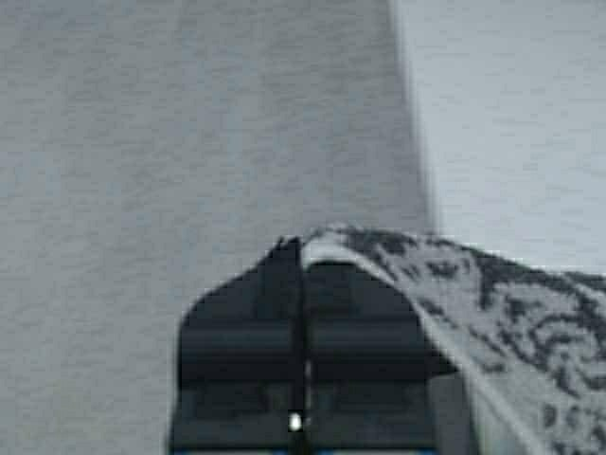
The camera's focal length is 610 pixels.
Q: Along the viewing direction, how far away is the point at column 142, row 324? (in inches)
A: Roughly 15.8 in from the viewpoint.
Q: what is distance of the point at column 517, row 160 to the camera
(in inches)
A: 12.7 in from the camera.
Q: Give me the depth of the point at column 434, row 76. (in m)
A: About 0.392 m.
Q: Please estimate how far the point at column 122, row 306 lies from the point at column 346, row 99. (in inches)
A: The distance is about 9.4 in.
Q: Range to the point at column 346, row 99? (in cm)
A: Looks like 50.3 cm.
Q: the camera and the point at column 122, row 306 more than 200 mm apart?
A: Yes
